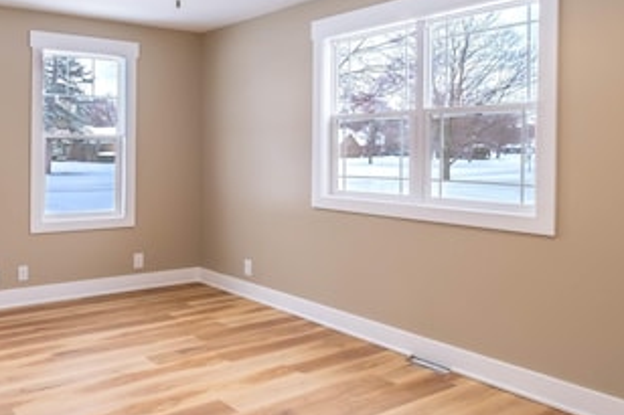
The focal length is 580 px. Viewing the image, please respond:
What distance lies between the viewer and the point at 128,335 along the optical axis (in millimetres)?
4064

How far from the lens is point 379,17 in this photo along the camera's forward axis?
4.05 meters

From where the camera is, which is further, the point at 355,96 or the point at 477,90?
the point at 355,96

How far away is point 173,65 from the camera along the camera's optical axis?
543cm

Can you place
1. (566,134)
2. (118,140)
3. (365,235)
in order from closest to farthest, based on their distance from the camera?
(566,134) → (365,235) → (118,140)

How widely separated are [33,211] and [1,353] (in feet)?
4.76

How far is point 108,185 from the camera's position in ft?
17.0

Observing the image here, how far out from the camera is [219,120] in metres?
5.50

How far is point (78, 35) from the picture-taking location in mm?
4722

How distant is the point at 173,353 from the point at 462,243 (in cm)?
194

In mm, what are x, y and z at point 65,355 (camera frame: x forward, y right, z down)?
(3595, -1581, 945)

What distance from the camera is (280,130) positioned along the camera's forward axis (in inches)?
193

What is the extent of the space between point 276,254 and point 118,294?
1.49 meters

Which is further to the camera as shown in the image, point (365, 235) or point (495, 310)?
point (365, 235)

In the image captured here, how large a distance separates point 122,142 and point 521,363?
3.62 metres

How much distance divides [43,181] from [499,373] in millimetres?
3663

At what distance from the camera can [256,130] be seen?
16.8 feet

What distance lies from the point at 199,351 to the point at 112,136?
2.31 m

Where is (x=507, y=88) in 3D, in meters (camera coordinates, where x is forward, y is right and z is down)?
(3.58, 1.10, -0.71)

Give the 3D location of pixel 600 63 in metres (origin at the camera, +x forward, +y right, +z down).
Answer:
(3.16, 1.40, -0.73)

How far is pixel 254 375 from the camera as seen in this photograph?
3.53 m

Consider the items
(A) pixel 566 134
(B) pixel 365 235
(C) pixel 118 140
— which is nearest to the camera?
(A) pixel 566 134
